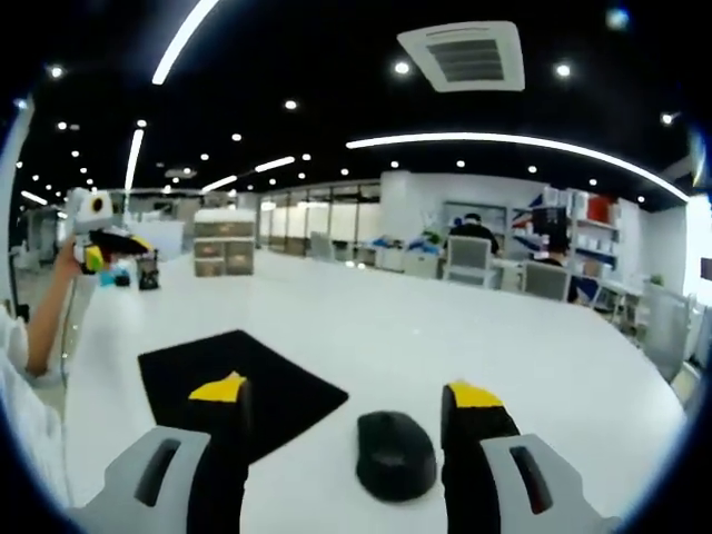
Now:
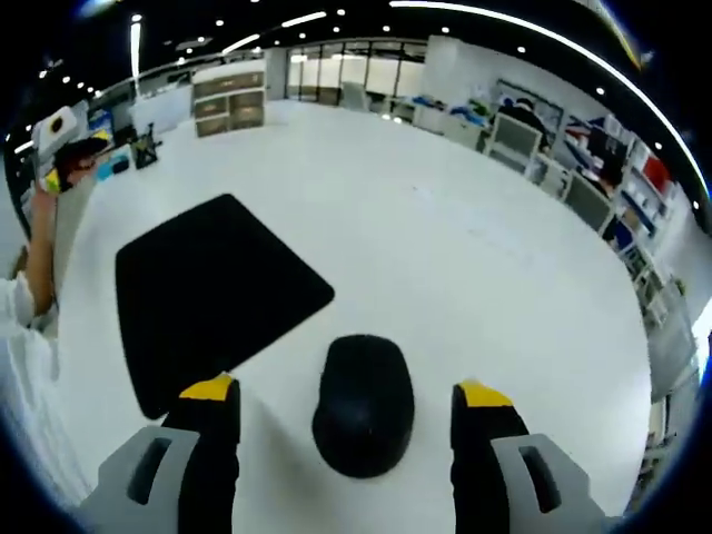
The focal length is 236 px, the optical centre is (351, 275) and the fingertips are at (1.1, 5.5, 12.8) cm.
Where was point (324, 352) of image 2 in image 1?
[353, 427]
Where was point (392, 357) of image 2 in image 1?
[411, 422]
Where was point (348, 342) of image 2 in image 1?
[370, 415]
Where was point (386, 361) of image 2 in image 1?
[407, 422]
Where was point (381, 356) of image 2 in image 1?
[402, 419]
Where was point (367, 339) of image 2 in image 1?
[389, 412]
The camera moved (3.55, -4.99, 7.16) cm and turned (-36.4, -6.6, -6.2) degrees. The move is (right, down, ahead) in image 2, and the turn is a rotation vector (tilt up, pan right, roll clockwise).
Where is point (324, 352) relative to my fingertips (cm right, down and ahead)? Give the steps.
Same point in image 1: (353, 427)
Lens distortion: too large to triangulate
Depth by eye ≈ 17.1 cm
Right of the camera = (x - centre x) * depth / focal length = (324 - 351) * 17.1 / 236 = -2.0 cm
Down from the camera = (y - centre y) * depth / focal length = (352 - 275) * 17.1 / 236 = 5.6 cm
From the fingertips = (right, down, depth) - fingertips = (-2.0, 5.6, 17.1) - (1.1, 5.5, 12.8) = (-3.1, 0.1, 4.3) cm
Would the fingertips close on that exact spot? no
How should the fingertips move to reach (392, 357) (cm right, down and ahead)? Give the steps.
Same point in image 1: (411, 422)
Lens distortion: too large to triangulate
Depth by eye ≈ 14.3 cm
Right of the camera ≈ 2.6 cm
Down from the camera ≈ 5.2 cm
From the fingertips = (right, down, depth) - fingertips = (2.6, 5.2, 14.3) - (1.1, 5.5, 12.8) = (1.5, -0.3, 1.5) cm
Would the fingertips close on that exact spot? no
